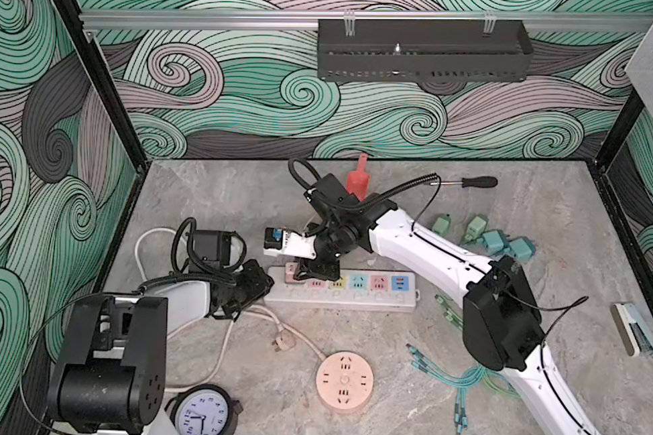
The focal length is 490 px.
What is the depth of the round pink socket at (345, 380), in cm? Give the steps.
Physical size ~ 10.4 cm
Edge pixels: (323, 359), (367, 402)
Size in the image = sqrt((367 - 323)**2 + (402 - 359)**2) = 62 px
Distance = focal length * physical size / size in the image = 490 * 10.4 / 62 = 82.2 cm
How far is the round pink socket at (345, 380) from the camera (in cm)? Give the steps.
Physical size ~ 10.4 cm
Edge pixels: (323, 402), (367, 359)
Size in the image = sqrt((367 - 323)**2 + (402 - 359)**2) = 62 px
Distance = focal length * physical size / size in the image = 490 * 10.4 / 62 = 82.2 cm
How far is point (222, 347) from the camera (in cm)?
91.7
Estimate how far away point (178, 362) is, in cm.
90.5
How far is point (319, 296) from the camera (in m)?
0.962
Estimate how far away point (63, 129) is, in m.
0.955
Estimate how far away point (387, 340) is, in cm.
93.2
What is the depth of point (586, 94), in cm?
113.3
